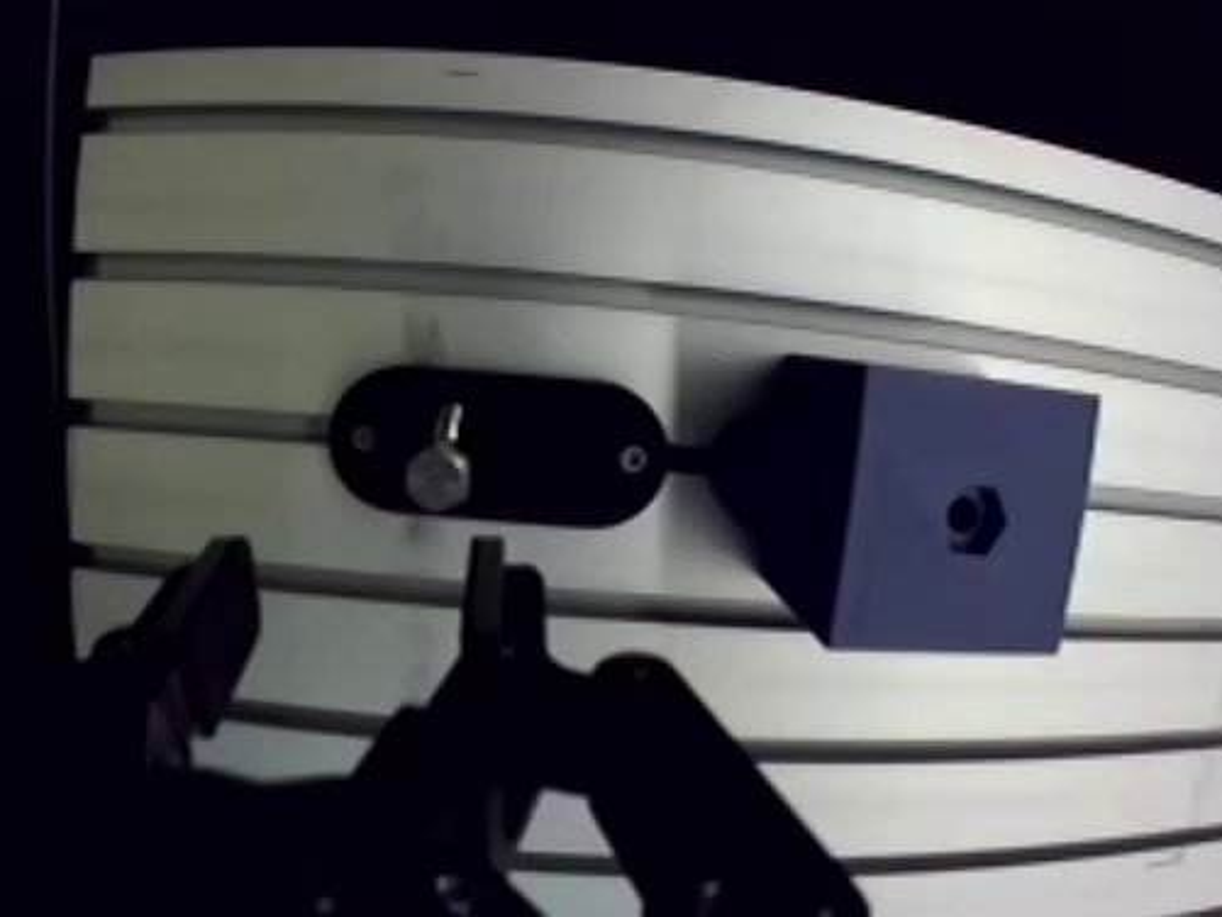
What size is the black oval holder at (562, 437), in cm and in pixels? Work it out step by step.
True size ~ 10.3 cm
Edge pixels: (329, 432), (667, 460)
Apparent size = sqrt((667 - 329)**2 + (460 - 432)**2) = 339 px
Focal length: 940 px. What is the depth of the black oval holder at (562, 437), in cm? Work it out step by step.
Distance from the camera = focal length * true size / apparent size = 940 * 10.3 / 339 = 28.6 cm
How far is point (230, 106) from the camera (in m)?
0.277
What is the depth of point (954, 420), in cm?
22.2
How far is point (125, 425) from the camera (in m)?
0.296
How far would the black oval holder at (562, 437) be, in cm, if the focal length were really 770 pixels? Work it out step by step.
Distance from the camera = focal length * true size / apparent size = 770 * 10.3 / 339 = 23.4 cm
